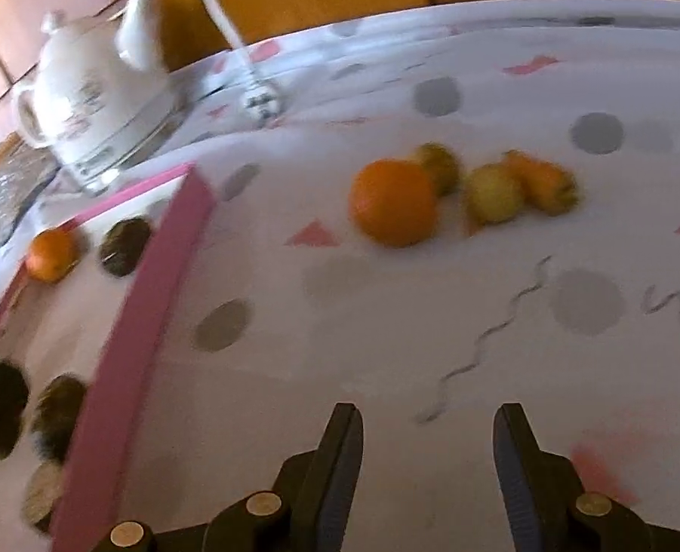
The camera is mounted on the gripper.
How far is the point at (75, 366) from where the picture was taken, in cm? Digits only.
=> 23.9
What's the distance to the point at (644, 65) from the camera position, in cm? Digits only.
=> 20.3
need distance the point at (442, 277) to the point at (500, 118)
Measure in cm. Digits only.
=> 12.2
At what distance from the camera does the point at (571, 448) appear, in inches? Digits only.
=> 4.8
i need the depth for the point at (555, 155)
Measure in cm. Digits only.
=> 21.5
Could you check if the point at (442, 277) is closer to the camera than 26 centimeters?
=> yes
